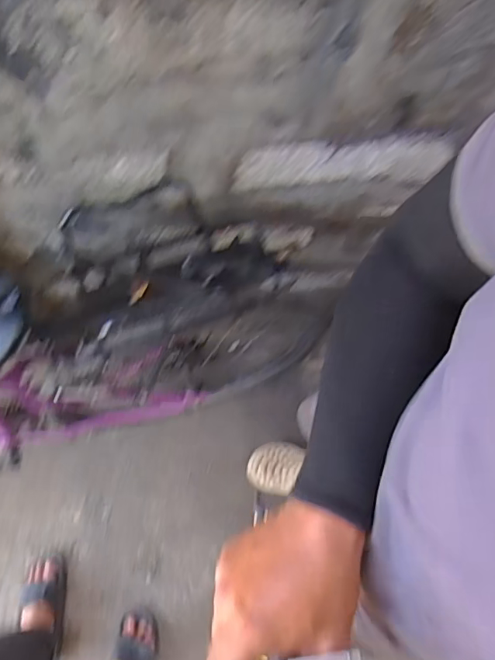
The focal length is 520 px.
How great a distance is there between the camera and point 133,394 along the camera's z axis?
1004 mm

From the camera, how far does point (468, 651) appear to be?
0.281 meters

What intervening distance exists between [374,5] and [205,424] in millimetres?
1188

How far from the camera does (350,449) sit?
366 millimetres

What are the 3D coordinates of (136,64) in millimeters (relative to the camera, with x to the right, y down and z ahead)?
(-111, -263, 545)

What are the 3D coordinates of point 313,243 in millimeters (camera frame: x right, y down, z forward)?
(117, -150, 935)

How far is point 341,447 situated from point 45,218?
63.5cm

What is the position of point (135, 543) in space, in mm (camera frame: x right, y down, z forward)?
(-310, 592, 1372)

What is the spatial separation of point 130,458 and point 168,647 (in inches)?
20.13

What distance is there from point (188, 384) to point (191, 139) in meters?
0.605

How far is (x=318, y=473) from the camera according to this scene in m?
0.361

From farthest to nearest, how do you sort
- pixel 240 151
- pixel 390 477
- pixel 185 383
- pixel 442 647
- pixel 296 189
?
pixel 185 383
pixel 296 189
pixel 240 151
pixel 390 477
pixel 442 647

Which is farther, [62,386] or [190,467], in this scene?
[190,467]

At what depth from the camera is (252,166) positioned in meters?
0.722

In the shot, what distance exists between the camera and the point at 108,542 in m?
1.382

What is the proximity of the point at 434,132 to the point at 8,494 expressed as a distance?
1277 mm

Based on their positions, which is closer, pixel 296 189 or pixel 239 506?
pixel 296 189

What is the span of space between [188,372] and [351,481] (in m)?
0.805

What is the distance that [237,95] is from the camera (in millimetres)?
595

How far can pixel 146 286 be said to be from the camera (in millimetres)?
722

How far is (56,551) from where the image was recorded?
1.356 meters

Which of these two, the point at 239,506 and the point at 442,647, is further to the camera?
the point at 239,506

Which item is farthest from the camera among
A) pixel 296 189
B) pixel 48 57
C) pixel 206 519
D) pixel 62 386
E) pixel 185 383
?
pixel 206 519
